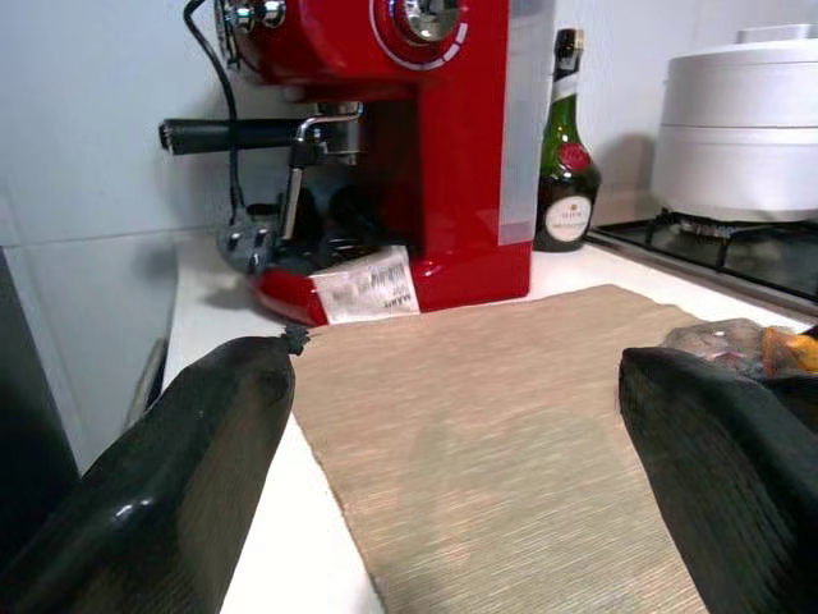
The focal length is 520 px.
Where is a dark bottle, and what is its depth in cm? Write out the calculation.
Pixel: (569, 173)
Edge pixels: (564, 251), (580, 30)
Apparent size = sqrt((580 - 564)^2 + (251 - 30)^2) = 222 px
True size: about 23.3 cm
Distance = focal length * true size / apparent size = 520 * 23.3 / 222 = 54.6 cm
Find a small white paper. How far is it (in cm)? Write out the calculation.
Pixel: (364, 288)
Edge pixels: (320, 298), (410, 278)
Apparent size = sqrt((410 - 320)^2 + (298 - 278)^2) = 92 px
True size: about 7.2 cm
Distance = focal length * true size / apparent size = 520 * 7.2 / 92 = 40.7 cm
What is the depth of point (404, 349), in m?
0.365
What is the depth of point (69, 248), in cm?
51.9
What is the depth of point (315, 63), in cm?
34.4
